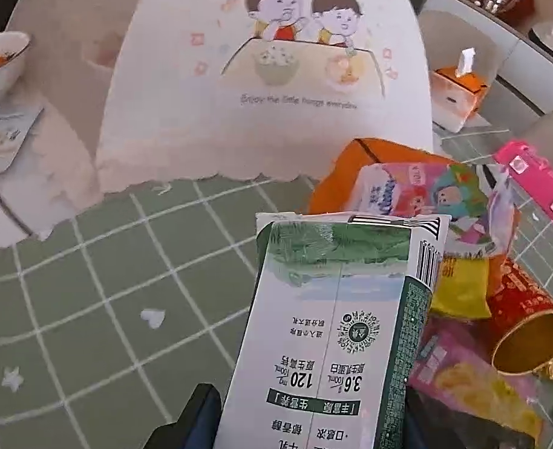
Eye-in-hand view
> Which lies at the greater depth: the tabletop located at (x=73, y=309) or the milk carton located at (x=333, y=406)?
The tabletop
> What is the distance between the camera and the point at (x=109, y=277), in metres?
0.223 m
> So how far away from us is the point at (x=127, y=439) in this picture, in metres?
0.161 m
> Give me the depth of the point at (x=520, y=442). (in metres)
0.176 m
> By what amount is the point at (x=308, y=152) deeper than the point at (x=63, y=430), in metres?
0.191 m
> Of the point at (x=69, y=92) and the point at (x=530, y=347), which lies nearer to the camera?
The point at (x=530, y=347)
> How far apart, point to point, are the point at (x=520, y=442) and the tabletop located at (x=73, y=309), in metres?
0.304 m
